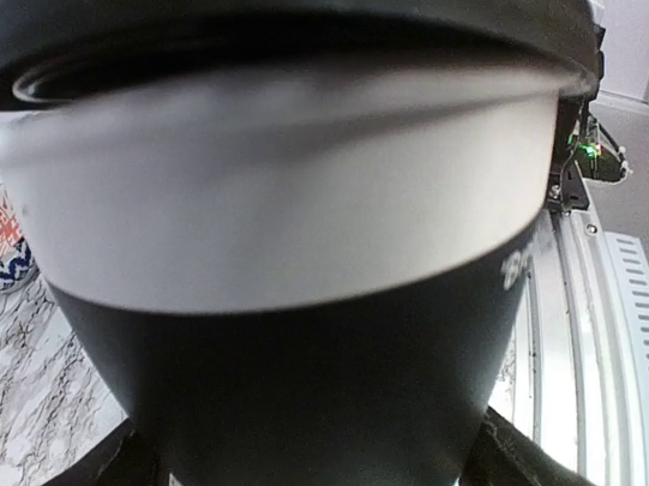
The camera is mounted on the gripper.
<question>Is the black lid near (43, 45) lost if only the left half of the frame is kept?</question>
<answer>no</answer>
<question>Which half of the frame is the worse place to drop a tool that must not touch the black lid near (43, 45), right or left?</question>
<answer>left</answer>
